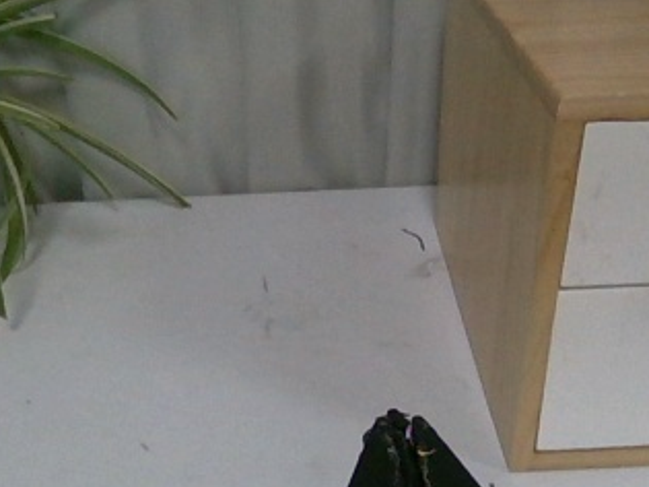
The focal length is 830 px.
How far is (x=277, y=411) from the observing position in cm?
47.3

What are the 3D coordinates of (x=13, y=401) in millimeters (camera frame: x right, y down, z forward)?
(-183, 93, 478)

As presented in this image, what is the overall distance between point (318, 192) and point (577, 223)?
1.209 ft

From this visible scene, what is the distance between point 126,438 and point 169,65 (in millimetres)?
300

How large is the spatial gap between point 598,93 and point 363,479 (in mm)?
269

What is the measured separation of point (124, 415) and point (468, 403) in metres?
0.198

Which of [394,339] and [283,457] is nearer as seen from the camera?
[283,457]

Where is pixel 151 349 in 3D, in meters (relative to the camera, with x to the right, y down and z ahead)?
(-0.110, 0.067, 0.520)

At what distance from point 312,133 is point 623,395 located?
0.348 metres

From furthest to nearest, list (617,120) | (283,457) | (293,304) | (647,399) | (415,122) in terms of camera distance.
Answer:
(415,122) > (293,304) > (283,457) > (647,399) > (617,120)

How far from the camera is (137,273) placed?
0.592 m

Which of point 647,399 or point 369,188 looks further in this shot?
point 369,188

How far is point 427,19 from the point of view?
60.6 cm

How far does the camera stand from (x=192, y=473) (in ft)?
1.421

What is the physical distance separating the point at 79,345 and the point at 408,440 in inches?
18.18

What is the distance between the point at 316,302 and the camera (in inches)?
22.17

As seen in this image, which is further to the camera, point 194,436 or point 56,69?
point 56,69

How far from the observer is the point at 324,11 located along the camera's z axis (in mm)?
610

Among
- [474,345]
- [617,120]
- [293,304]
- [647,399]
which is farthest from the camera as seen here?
[293,304]

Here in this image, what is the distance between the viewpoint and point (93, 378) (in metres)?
0.497

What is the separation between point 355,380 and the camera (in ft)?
1.626

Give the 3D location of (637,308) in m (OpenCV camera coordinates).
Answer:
(0.140, 0.029, 0.372)

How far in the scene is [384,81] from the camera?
0.648m
